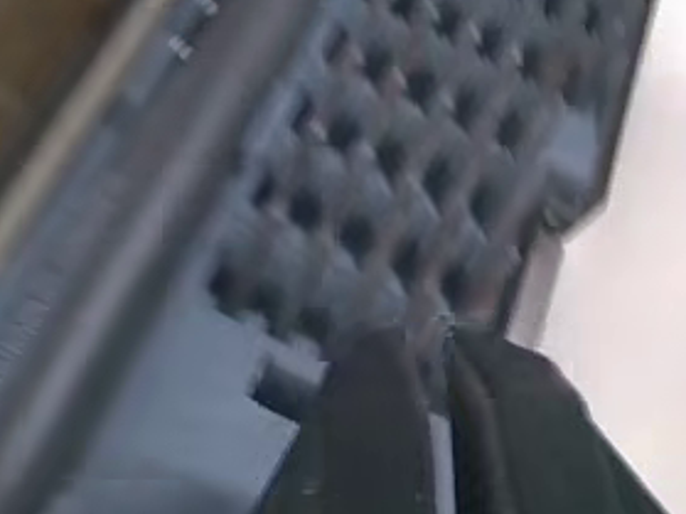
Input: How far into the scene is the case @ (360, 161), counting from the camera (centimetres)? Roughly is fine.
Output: 16 cm
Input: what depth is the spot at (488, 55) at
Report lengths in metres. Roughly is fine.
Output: 0.18 m
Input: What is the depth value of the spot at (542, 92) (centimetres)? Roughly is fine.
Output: 17 cm
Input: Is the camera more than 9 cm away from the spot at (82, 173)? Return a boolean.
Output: True
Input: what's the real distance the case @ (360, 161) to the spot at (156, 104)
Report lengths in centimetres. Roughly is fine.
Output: 3 cm
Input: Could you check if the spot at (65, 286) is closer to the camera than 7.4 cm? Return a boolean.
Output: False
